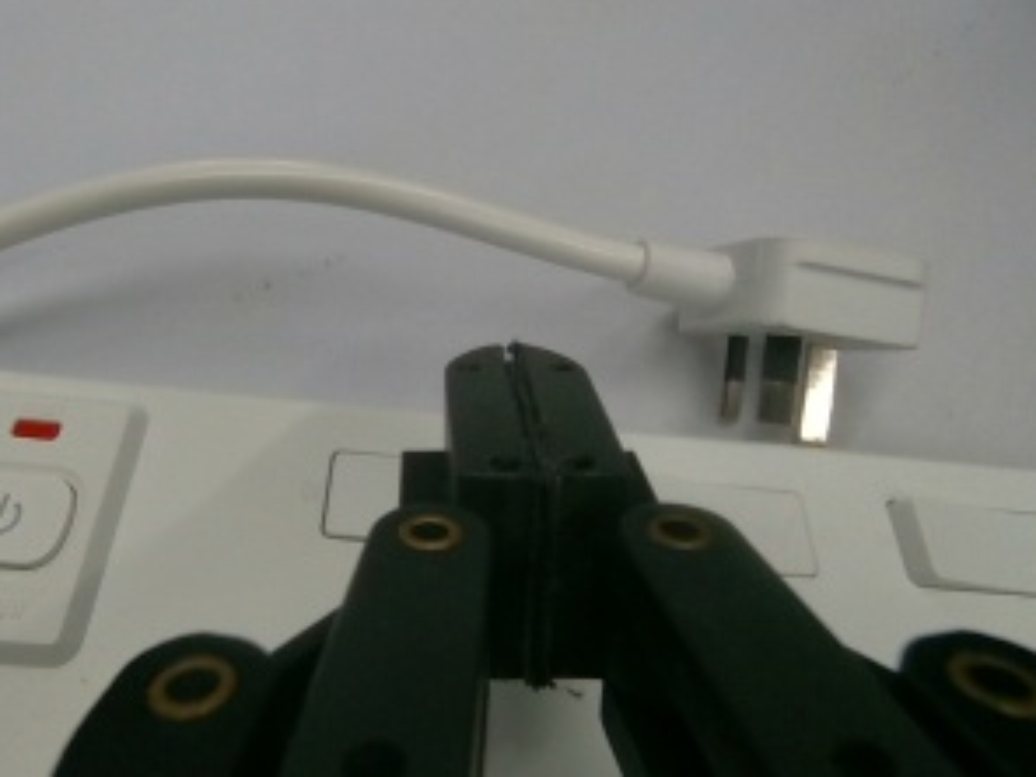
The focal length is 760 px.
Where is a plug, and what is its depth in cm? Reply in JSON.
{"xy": [820, 295], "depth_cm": 13.1}
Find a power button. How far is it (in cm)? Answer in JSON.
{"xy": [5, 509], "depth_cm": 10.4}
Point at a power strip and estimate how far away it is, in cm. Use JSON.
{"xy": [113, 516], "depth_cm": 10.6}
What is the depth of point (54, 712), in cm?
9.3
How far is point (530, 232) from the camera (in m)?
0.134
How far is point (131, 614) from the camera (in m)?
0.100
